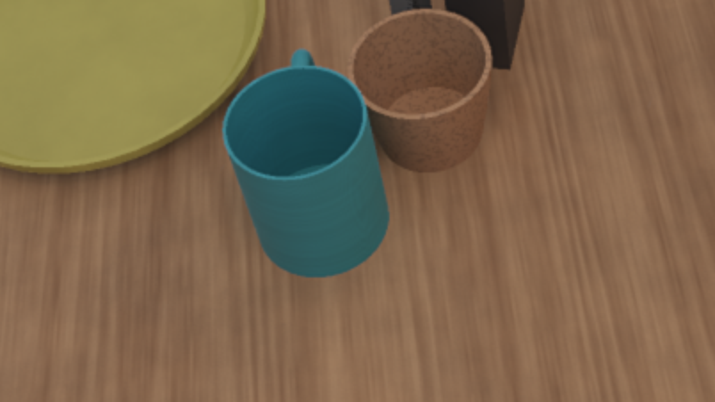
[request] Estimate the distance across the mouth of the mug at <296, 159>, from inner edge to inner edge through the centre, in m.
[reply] about 0.069 metres
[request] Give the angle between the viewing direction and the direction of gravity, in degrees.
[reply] about 36°
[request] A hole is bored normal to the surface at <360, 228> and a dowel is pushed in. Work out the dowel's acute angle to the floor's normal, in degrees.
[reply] about 90°
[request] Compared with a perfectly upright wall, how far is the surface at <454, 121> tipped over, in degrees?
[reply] about 7°
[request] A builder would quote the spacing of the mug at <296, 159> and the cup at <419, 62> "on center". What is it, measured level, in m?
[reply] about 0.082 metres
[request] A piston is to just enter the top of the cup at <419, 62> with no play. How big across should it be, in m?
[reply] about 0.071 metres
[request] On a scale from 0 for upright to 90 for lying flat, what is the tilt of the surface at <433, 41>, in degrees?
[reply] about 8°
